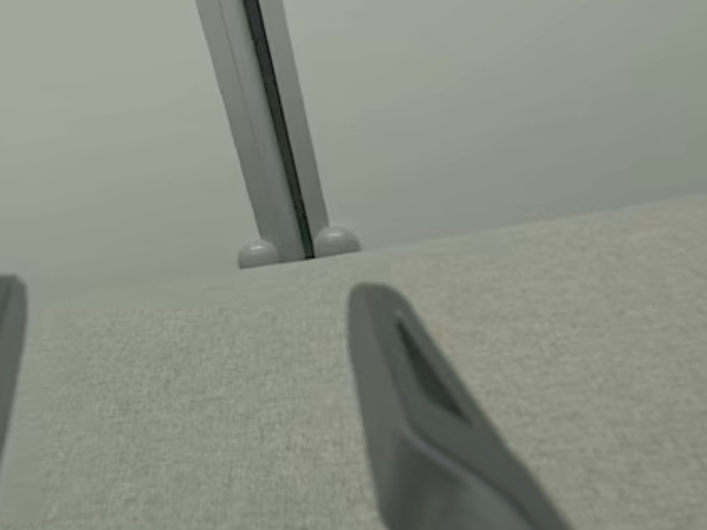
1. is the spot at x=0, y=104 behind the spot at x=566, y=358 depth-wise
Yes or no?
Yes.
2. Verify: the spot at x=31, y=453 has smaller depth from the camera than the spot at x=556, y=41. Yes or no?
Yes.
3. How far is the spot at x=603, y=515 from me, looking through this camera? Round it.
Roughly 25 cm.
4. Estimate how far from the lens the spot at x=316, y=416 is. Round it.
Roughly 31 cm.
